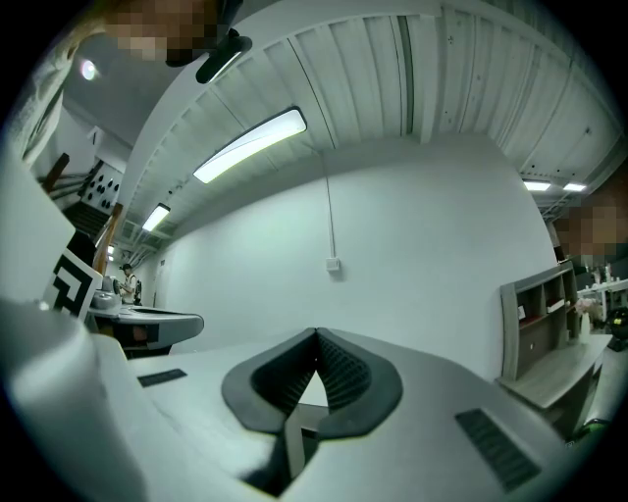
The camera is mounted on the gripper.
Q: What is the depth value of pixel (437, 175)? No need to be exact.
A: 37 inches.
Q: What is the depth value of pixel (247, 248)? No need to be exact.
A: 54 inches.
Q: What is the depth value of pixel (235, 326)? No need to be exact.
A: 46 inches.
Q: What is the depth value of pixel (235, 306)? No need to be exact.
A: 48 inches.
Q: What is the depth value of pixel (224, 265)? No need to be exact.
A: 57 inches.
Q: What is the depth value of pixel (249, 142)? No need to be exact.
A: 37 inches.
